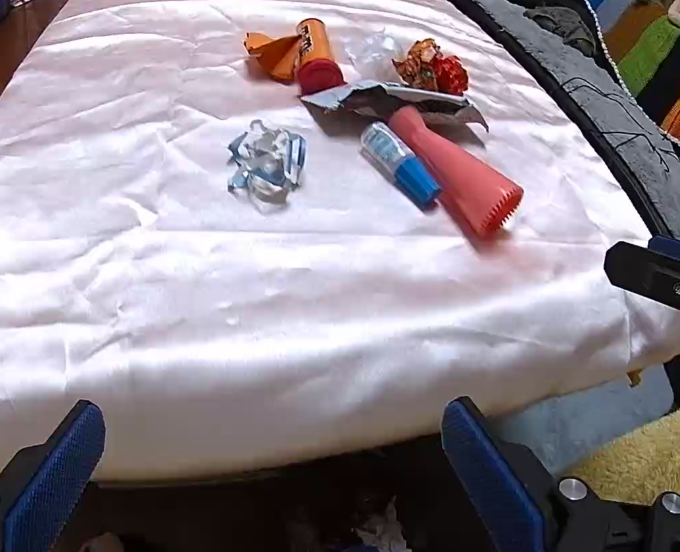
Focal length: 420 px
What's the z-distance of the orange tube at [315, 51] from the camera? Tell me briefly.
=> Maybe 27.0 cm.
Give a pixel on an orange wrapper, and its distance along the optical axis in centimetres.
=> [271, 51], 27.0 cm
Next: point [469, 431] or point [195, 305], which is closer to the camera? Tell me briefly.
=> Should be point [469, 431].
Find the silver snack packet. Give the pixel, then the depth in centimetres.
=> [382, 96], 24.5 cm
